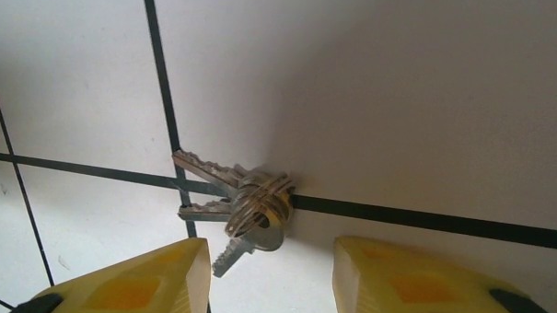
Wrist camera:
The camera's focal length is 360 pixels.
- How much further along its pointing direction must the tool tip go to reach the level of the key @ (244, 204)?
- 7 mm
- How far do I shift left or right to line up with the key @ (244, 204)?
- 7 mm left
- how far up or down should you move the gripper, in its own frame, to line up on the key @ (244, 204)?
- 10 mm up
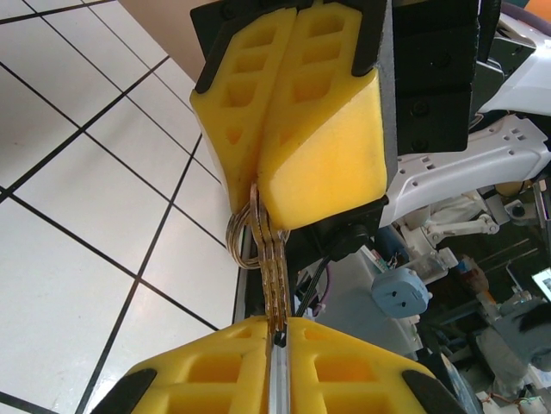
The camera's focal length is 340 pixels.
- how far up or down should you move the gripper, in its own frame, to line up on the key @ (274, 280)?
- 16 mm up
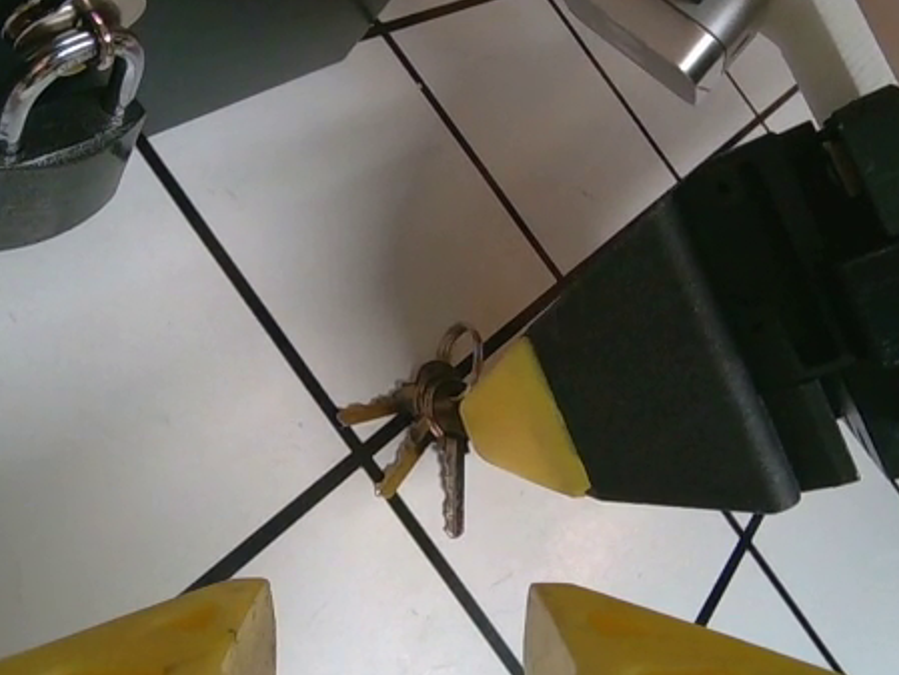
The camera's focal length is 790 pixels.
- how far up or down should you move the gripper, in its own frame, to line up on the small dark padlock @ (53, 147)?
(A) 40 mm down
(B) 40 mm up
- (B)
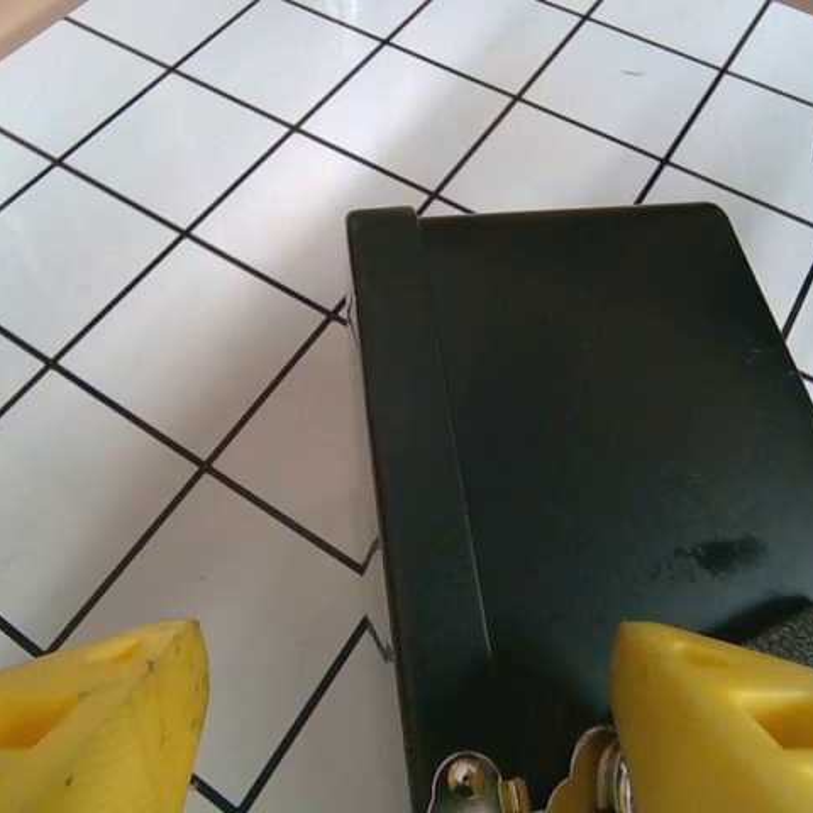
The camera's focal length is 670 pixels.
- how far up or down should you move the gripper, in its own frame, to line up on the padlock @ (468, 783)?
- 17 mm down
